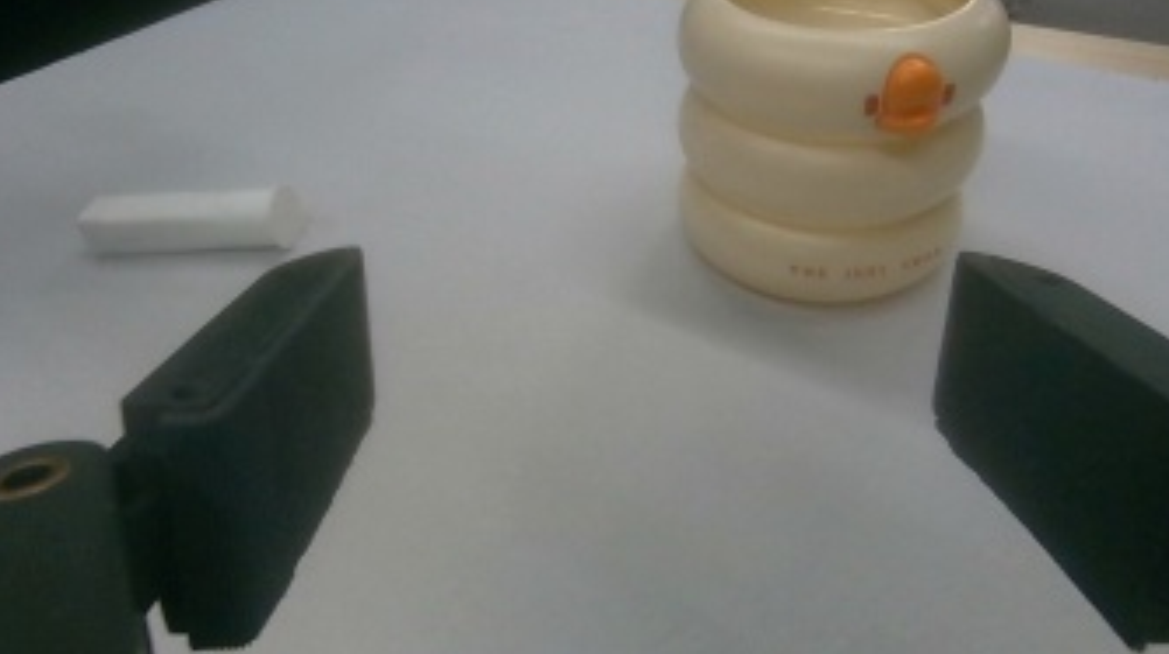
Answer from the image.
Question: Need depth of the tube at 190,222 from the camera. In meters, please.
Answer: 0.313 m.

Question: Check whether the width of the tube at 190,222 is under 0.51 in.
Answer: No.

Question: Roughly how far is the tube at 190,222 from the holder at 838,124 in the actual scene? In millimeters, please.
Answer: 255 mm.

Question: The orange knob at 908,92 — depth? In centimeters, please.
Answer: 21.0 cm.

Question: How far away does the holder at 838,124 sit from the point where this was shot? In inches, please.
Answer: 8.7 in.

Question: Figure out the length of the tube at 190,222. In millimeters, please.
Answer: 95 mm.

